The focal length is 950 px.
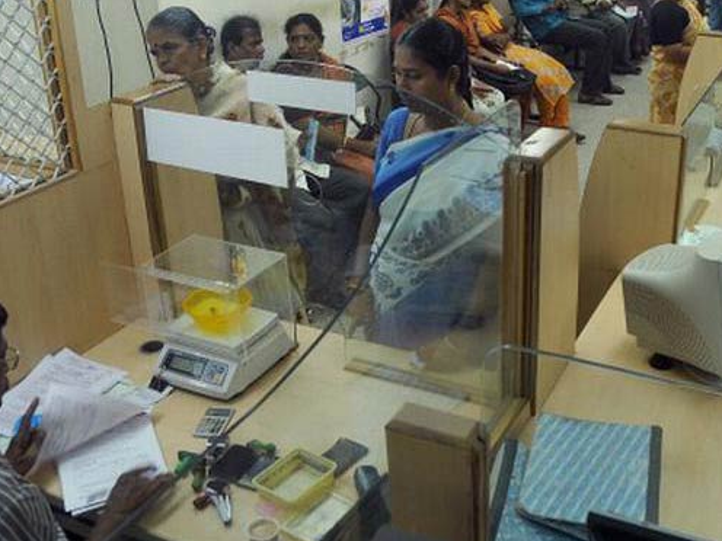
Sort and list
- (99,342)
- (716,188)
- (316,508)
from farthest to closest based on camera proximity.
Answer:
(716,188) > (99,342) > (316,508)

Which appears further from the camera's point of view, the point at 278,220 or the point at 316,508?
the point at 278,220

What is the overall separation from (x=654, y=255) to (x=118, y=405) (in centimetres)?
117

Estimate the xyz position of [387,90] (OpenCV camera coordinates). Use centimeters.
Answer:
(9, -63, 332)

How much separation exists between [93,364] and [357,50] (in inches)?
134

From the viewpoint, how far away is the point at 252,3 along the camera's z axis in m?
4.28

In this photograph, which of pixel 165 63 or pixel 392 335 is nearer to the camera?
pixel 392 335

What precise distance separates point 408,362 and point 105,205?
3.08 ft

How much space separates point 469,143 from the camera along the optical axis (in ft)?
6.31

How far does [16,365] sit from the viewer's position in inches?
83.5

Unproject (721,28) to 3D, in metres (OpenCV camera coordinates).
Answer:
(2.25, -1.52, 5.97)

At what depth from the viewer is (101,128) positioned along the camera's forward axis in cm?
237

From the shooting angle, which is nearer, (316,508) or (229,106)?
(316,508)

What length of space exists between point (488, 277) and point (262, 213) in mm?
1268

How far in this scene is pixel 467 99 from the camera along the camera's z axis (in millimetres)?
2908

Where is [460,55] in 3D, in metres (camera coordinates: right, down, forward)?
(0.28, -0.60, 2.66)

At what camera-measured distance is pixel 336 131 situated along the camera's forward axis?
335 cm

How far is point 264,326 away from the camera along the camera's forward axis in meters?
2.16

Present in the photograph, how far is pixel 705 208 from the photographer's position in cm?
278

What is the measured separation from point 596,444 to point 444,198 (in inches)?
21.6

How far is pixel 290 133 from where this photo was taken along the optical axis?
2.67 meters

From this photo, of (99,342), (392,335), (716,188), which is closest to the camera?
(392,335)

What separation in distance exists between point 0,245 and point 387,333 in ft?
3.00
